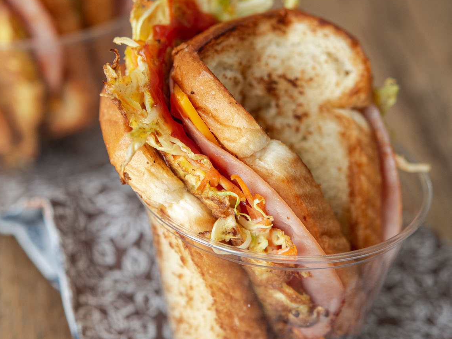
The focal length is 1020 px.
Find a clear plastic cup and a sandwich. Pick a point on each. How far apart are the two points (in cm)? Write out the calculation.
Clear plastic cup: pixel (291, 272), depth ≈ 31.3 cm
Sandwich: pixel (249, 166), depth ≈ 30.3 cm
Offset in the image plane ≈ 3.6 cm
Depth offset = 31.3 - 30.3 = 1.0 cm
Total distance = √(offset in the image plane² + depth offset²) = √(3.6² + 1.0²) = 3.7 cm
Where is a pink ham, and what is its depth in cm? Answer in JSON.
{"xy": [290, 225], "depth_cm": 30.4}
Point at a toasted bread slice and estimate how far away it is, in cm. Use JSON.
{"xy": [193, 273], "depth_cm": 33.0}
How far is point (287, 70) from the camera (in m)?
0.340
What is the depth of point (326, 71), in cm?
33.7
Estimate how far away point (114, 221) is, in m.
0.420
